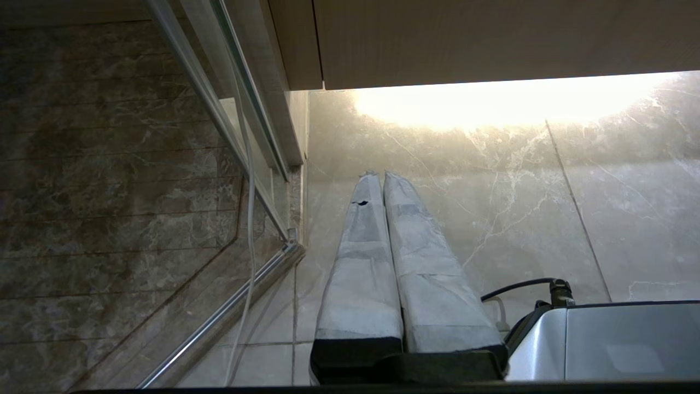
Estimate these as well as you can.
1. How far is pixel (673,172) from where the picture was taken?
That's 71.2cm.
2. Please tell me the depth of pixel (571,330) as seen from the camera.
It's 37.3cm away.
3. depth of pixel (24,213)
About 62.7cm.
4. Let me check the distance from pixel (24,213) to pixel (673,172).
It comes to 123.5cm.
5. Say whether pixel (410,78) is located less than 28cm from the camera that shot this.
No.
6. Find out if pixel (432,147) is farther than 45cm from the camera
Yes.
